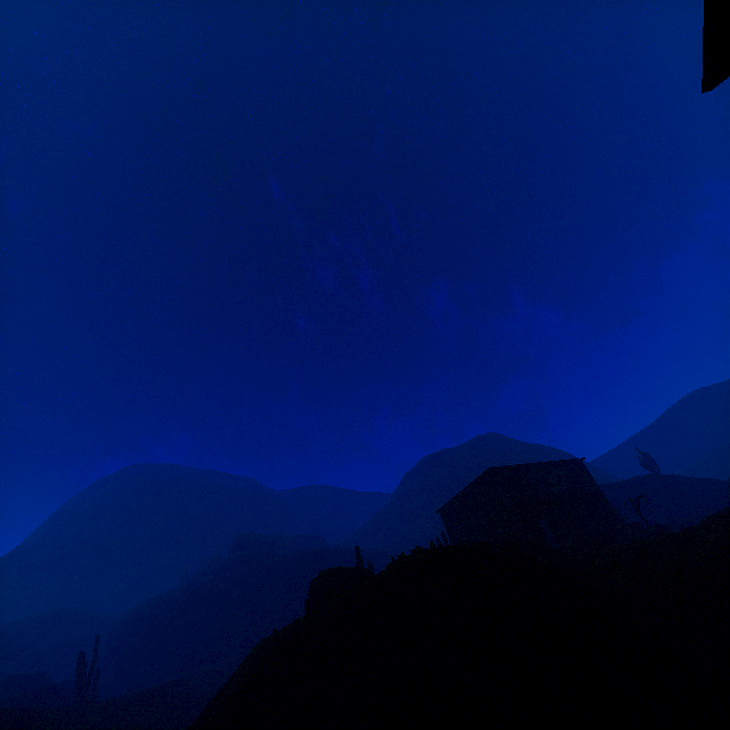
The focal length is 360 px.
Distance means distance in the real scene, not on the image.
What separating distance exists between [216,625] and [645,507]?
50.2 metres

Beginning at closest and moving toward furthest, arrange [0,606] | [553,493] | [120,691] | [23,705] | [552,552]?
[552,552]
[553,493]
[23,705]
[120,691]
[0,606]

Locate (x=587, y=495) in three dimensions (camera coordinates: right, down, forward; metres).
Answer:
(16.01, 9.38, 26.20)

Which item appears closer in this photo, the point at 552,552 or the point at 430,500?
the point at 552,552

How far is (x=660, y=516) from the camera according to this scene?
38.6m

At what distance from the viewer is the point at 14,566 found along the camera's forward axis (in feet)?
232

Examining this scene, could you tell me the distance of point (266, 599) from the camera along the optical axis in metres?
44.2

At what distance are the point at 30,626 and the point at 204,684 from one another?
123 ft

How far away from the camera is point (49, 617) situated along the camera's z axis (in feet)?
174

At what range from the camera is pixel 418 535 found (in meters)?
60.8

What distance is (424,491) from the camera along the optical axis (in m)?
69.4

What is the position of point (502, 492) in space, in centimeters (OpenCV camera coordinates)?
(975, 902, 2589)

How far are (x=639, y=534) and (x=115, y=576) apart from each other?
85469mm

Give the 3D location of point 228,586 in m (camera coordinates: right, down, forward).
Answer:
(-17.66, 28.74, 47.28)

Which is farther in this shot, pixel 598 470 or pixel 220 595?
pixel 598 470

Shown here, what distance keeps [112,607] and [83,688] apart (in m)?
40.5

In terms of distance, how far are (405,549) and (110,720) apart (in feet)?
135

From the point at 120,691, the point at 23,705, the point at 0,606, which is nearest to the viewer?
the point at 23,705

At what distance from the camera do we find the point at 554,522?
1011 inches

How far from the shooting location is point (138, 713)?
26.8m

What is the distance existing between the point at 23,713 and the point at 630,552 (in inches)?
1464

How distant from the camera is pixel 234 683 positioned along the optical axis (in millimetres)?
14453

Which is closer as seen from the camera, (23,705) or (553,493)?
(553,493)
